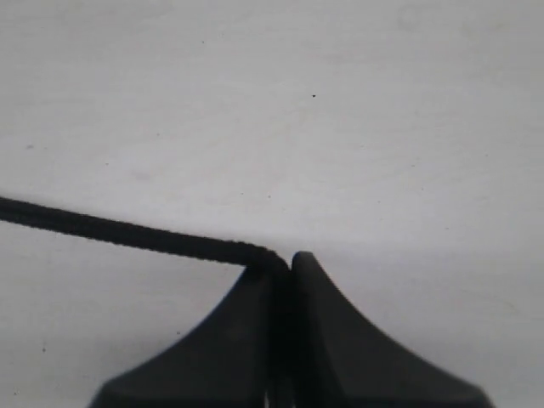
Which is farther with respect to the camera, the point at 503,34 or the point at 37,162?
the point at 503,34

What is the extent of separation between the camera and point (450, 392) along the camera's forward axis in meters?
0.054

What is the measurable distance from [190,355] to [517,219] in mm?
237

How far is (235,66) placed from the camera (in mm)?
243

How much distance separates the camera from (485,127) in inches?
9.91

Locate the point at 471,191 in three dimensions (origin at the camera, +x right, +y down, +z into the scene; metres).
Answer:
(0.116, 0.002, 0.245)

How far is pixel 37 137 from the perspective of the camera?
22.6cm

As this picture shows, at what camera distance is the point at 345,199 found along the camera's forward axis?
23.8 cm

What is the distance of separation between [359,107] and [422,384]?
0.206 metres

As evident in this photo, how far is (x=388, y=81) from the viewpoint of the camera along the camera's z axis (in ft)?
0.822

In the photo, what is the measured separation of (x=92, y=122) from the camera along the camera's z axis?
23.0 centimetres

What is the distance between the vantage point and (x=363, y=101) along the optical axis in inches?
9.74

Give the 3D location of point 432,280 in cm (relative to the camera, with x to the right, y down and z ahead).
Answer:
(9.0, 5.1, 23.5)

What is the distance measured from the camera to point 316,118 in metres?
0.243

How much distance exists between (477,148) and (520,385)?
0.134 metres

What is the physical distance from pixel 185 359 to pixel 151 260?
0.160 m

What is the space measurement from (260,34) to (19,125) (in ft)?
0.464

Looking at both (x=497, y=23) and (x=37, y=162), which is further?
(x=497, y=23)

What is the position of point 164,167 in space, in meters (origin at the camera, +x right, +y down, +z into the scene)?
(-0.059, -0.011, 0.230)

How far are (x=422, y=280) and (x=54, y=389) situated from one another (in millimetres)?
199
